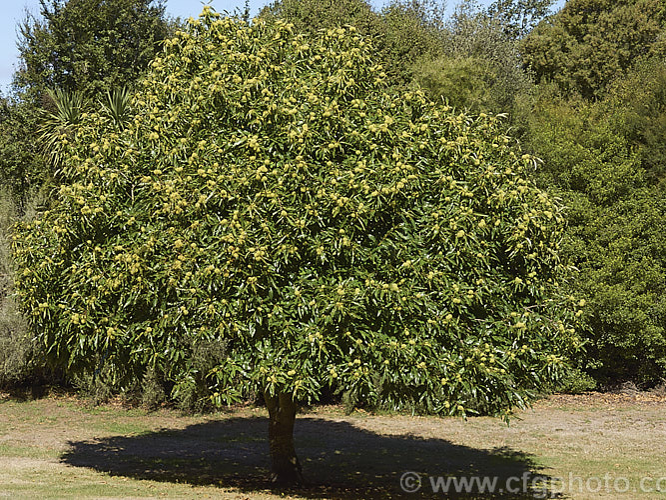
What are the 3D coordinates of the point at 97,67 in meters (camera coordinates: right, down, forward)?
(-9.03, -6.98, 27.73)

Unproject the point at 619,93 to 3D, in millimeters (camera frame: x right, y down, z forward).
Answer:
(11631, -6343, 29574)

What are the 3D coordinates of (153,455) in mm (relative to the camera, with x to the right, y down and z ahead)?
(-3810, 4349, 15357)

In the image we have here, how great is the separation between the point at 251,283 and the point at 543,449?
34.2ft

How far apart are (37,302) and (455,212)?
20.1 feet

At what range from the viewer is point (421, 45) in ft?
95.7

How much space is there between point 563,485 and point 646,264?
12.3 metres

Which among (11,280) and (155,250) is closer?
(155,250)

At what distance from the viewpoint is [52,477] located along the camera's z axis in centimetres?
1183

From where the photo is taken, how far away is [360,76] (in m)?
10.7

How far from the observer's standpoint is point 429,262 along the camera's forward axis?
9.14 meters

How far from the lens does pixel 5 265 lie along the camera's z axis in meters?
21.6

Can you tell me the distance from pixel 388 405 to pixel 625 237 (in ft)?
52.1

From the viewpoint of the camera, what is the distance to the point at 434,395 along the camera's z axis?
9.52 metres

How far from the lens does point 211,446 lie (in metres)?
16.7

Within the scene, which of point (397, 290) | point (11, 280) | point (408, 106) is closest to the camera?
point (397, 290)

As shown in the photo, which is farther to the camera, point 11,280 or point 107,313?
point 11,280

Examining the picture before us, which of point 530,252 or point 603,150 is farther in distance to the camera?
point 603,150

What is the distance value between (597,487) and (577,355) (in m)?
11.4

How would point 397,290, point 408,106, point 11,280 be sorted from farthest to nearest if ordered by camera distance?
point 11,280 > point 408,106 > point 397,290

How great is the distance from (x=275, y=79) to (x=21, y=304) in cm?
515

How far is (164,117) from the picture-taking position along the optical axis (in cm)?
1060

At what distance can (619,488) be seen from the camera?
41.7ft
